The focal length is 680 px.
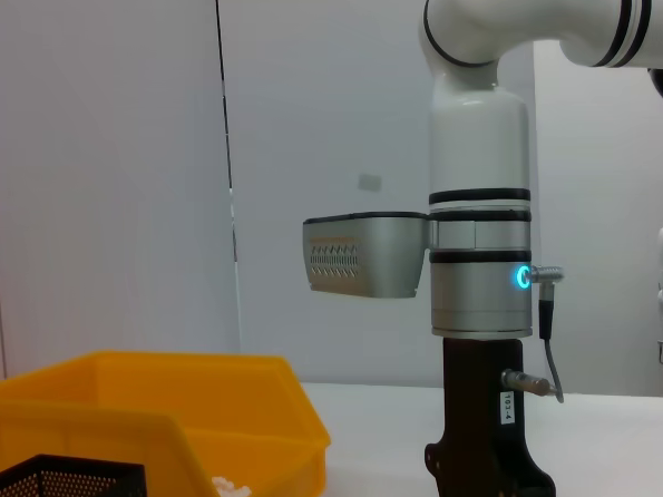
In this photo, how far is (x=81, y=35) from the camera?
0.652m

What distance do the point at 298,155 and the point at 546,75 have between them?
151.4 centimetres

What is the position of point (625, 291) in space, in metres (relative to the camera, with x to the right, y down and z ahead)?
(0.916, 0.134, 2.148)

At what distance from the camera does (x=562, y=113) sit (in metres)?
2.135

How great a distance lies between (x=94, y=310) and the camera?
0.657 metres

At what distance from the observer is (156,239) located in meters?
0.750

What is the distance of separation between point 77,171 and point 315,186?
12.37 inches

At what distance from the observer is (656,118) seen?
206.8 cm

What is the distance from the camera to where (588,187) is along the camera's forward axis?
2135mm

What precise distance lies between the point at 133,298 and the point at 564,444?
0.446 metres

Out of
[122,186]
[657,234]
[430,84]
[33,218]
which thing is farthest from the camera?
[657,234]

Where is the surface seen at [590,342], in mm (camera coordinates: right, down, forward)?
(821, 300, 2185)

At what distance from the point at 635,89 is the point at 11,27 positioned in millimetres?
1930

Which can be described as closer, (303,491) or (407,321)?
(303,491)

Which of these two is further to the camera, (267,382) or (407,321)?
(407,321)

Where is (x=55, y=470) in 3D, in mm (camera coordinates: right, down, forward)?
(-145, 117, 357)

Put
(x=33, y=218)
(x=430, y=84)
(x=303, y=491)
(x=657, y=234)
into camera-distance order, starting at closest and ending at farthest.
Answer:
1. (x=303, y=491)
2. (x=33, y=218)
3. (x=430, y=84)
4. (x=657, y=234)

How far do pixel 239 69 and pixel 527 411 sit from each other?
0.540 m

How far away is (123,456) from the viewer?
0.403 m

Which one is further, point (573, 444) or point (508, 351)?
point (573, 444)

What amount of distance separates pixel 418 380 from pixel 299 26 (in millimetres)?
466

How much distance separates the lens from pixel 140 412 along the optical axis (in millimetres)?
392

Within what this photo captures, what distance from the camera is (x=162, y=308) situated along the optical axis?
75.7cm
